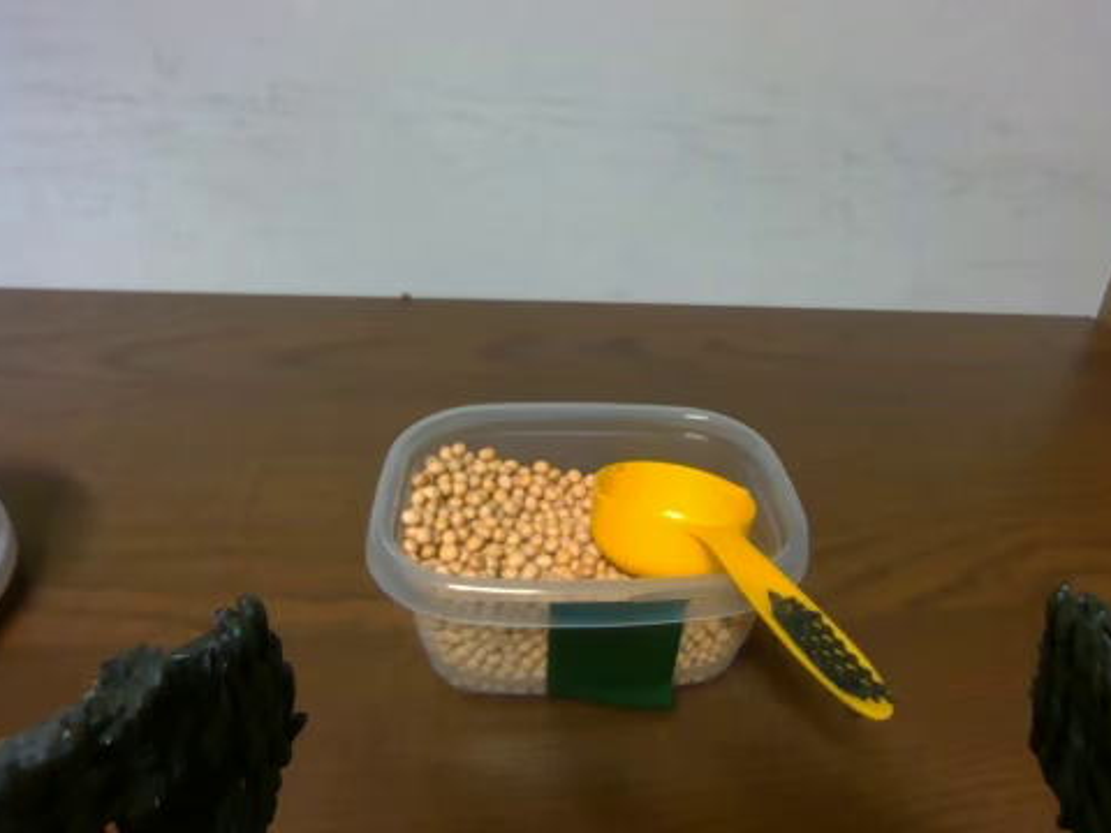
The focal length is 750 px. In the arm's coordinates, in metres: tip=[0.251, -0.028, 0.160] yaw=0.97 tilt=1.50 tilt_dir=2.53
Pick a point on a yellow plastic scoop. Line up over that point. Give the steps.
Yellow plastic scoop: pixel (670, 512)
Going straight down, the gripper lands: below the image
Offset right in the image ≈ 0.016 m
Offset up in the image ≈ 0.168 m
Image right, in the arm's axes = (cos(yaw), sin(yaw)) = (cos(0.97), sin(0.97)) = (0.565, 0.825)
Image up, in the arm's axes = (-sin(yaw), cos(yaw)) = (-0.825, 0.565)
Move = offset right × image right + offset up × image up = 0.016 × (0.565, 0.825) + 0.168 × (-0.825, 0.565) = (-0.130, 0.108) m
New position = tip + move = (0.251, -0.028) + (-0.130, 0.108) = (0.121, 0.080) m
Distance to move = √((-0.130)² + 0.108²) = 0.169 m
Lined up before moving (within 0.02 m)? 0.169 ≥ 0.02, so no
